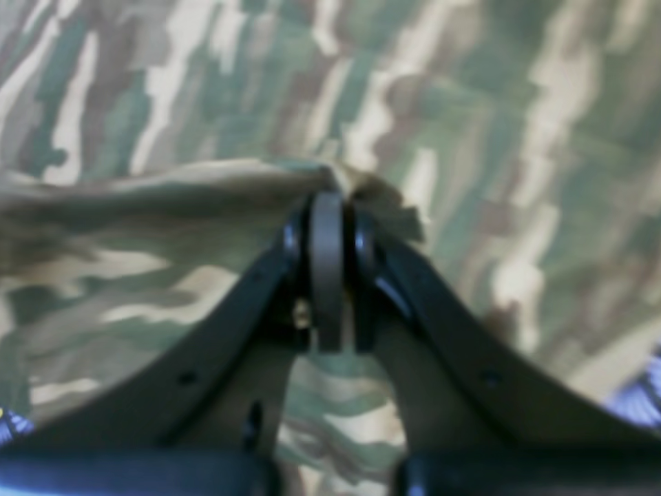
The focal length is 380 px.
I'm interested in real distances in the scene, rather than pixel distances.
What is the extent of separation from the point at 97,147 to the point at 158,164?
0.107 ft

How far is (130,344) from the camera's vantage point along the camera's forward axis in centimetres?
17.6

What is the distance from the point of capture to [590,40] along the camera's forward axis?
16.0cm

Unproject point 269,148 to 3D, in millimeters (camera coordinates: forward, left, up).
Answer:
(178, 28, 47)

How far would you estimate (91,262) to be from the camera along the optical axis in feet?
0.574

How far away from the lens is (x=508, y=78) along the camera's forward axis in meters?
0.165

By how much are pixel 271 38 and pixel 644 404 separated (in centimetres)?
23.6

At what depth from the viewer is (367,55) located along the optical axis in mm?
173

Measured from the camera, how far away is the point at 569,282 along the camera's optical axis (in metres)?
0.160

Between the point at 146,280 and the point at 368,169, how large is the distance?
0.371 ft

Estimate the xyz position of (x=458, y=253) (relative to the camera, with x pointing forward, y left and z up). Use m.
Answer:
(0.166, -0.057, -0.002)

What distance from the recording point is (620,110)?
160mm

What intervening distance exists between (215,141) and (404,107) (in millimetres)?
90

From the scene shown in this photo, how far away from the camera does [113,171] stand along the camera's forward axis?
187 mm

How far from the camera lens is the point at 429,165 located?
0.549 ft

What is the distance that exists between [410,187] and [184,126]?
111 millimetres

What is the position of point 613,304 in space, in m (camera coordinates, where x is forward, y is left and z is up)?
(0.159, -0.123, -0.025)

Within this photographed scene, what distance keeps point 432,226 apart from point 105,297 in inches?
6.04
